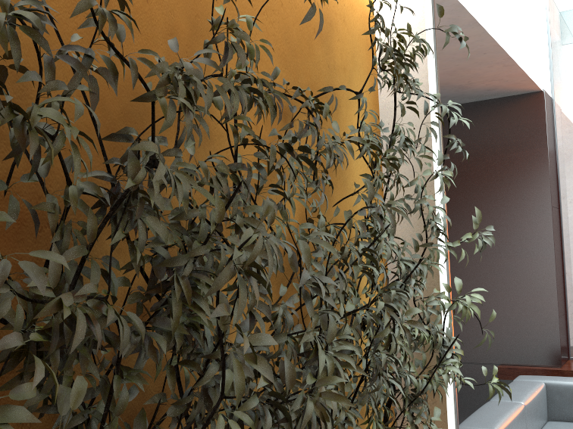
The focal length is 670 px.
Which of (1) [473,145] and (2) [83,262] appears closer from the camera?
(2) [83,262]

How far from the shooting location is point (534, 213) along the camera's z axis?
597 cm

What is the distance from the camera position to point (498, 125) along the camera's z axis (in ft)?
20.2

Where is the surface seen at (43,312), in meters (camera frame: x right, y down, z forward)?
(-0.38, 0.16, 1.04)

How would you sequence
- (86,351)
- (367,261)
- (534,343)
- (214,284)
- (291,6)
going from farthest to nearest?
1. (534,343)
2. (367,261)
3. (291,6)
4. (86,351)
5. (214,284)

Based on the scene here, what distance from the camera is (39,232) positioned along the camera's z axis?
147cm

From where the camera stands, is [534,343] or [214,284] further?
[534,343]

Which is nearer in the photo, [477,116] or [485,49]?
[485,49]

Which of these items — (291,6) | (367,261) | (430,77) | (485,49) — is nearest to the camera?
(291,6)

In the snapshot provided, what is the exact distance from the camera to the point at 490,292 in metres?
6.13

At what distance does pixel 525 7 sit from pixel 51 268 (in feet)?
17.4

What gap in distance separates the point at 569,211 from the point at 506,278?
0.90m

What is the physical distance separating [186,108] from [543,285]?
521 cm

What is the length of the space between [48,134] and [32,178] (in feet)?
0.49

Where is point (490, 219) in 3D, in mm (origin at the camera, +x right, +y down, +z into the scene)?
(1840, 43, 6153)

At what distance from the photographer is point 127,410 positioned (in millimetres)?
1663

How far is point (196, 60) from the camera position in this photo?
4.72 ft

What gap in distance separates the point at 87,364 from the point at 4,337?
45 cm

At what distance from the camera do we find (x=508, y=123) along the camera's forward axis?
6.11 m

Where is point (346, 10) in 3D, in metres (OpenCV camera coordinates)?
(0.27, -0.91, 3.04)

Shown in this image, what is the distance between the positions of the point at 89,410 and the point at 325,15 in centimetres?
203

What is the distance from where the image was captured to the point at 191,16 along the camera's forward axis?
6.64 ft

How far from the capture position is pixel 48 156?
1161 millimetres
